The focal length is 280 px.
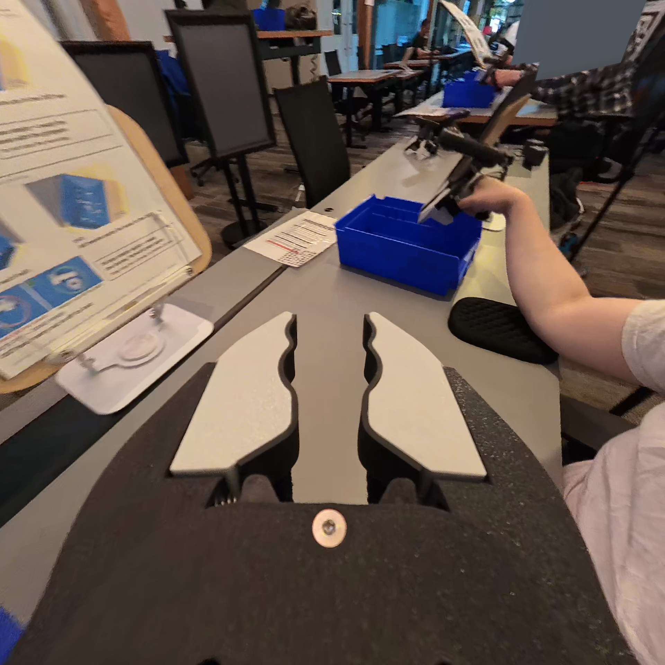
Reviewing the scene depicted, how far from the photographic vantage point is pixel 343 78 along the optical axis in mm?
3557

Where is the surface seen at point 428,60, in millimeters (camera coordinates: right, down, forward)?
(1661, -4701, 4821)

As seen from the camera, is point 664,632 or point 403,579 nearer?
point 403,579

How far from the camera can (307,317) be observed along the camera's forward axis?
0.57 metres

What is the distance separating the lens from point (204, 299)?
24.12 inches

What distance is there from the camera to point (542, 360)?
465 millimetres

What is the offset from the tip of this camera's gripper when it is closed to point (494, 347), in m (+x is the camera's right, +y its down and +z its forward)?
(0.284, 0.035, 0.343)

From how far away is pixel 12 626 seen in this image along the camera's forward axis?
25.8cm

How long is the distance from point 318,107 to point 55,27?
3791 mm

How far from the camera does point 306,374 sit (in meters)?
0.47

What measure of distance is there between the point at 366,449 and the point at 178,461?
4.5 centimetres

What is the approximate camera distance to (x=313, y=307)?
1.924 feet

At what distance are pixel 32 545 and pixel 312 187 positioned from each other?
130.4 cm

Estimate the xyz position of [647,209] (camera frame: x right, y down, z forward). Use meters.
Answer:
(2.721, -1.061, 2.410)

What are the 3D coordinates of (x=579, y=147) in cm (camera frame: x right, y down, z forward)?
(147.6, -110.6, 166.7)

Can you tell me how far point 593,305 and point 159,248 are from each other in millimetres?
641

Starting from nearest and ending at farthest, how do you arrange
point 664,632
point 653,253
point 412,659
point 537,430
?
point 412,659 < point 664,632 < point 537,430 < point 653,253

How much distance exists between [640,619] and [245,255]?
0.84 metres

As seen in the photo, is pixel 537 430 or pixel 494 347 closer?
pixel 537 430

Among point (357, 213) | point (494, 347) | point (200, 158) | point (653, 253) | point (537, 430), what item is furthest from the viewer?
point (200, 158)

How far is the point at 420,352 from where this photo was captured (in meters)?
0.10

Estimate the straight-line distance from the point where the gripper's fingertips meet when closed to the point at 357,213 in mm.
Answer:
632

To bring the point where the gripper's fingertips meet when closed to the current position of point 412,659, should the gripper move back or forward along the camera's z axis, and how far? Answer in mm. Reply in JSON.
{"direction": "back", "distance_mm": 108}

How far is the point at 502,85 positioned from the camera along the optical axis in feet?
5.36

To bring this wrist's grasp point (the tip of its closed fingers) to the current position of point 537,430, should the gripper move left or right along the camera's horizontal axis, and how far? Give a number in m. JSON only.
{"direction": "right", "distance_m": 0.290}

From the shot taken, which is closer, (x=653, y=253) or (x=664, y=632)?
(x=664, y=632)

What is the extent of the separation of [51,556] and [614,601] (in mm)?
575
